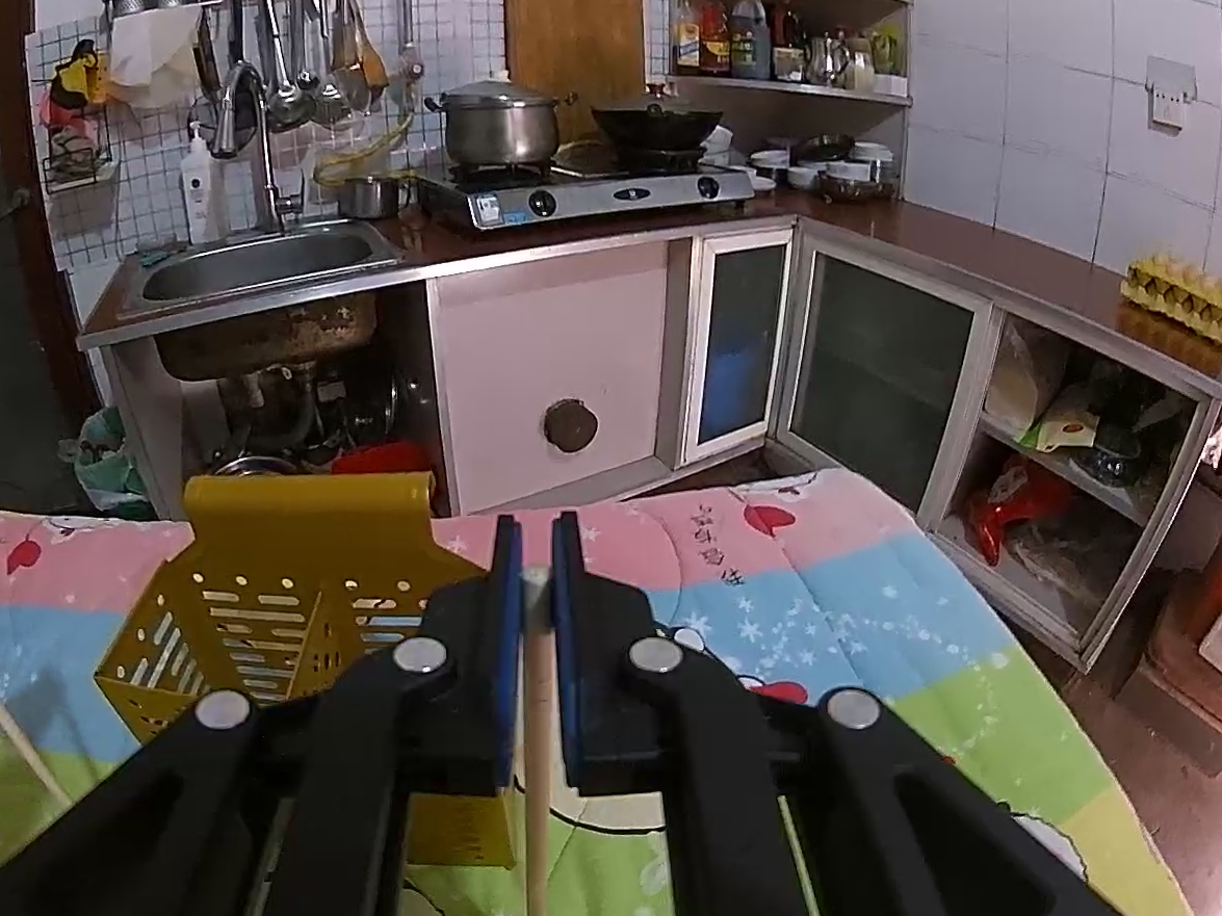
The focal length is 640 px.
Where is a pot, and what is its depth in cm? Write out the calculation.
Position in the image: (492, 120)
Edge pixels: (445, 125), (555, 119)
Apparent size = sqrt((555 - 445)^2 + (125 - 119)^2) = 110 px
Actual size: about 22.9 cm
Distance from the camera = focal length * actual size / apparent size = 640 * 22.9 / 110 = 133.2 cm
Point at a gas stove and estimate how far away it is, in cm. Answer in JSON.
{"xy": [487, 199], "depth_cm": 116.2}
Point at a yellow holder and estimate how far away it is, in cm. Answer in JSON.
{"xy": [302, 574], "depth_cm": 24.5}
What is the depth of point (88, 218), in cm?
123.5
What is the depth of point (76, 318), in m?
1.30
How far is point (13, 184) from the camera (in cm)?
110.9
